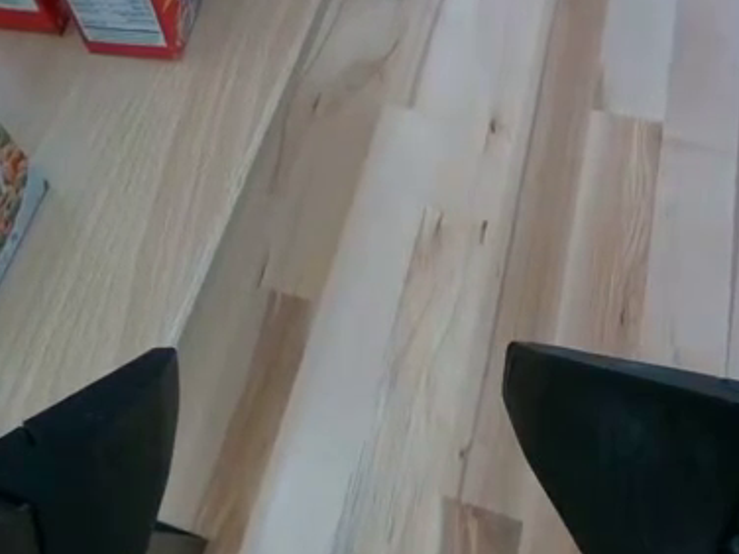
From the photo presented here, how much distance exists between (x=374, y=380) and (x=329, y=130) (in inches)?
6.71

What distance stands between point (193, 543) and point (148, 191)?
0.615ft

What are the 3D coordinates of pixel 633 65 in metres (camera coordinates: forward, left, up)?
(0.448, -0.174, 0.141)

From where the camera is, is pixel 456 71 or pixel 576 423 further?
pixel 456 71

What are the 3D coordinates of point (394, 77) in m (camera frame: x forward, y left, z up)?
(0.442, -0.015, 0.137)

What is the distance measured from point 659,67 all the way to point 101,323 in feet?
1.316

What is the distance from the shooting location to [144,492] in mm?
83

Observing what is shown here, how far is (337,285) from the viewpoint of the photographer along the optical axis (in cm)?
37.7

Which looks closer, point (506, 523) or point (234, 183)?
point (234, 183)

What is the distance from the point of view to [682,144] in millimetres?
423

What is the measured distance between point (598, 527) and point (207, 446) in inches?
11.12

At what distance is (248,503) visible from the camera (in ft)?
1.071

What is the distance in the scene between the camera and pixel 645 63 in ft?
1.472

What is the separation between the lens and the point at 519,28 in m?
0.461

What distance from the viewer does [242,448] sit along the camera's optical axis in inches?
13.28

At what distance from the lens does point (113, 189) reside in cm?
23.1

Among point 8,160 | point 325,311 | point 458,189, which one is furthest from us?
point 458,189

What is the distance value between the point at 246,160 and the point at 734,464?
7.80 inches

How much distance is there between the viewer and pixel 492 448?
34.3cm

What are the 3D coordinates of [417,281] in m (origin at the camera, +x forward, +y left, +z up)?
(0.380, -0.026, -0.003)

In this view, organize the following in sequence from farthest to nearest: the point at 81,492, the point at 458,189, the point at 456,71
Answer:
the point at 456,71 > the point at 458,189 > the point at 81,492

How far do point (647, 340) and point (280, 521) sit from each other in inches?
8.67

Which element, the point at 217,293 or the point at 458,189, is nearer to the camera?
the point at 217,293
